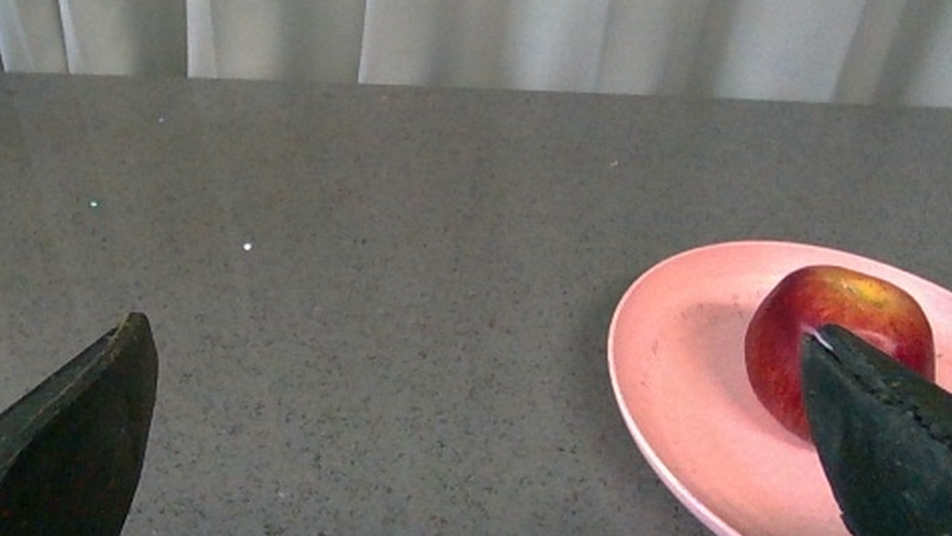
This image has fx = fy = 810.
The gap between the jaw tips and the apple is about 320 mm.
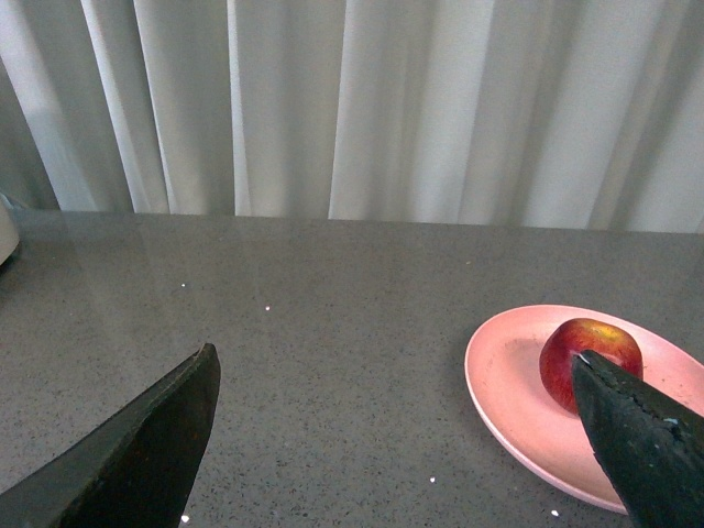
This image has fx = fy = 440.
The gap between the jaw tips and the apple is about 318 mm.
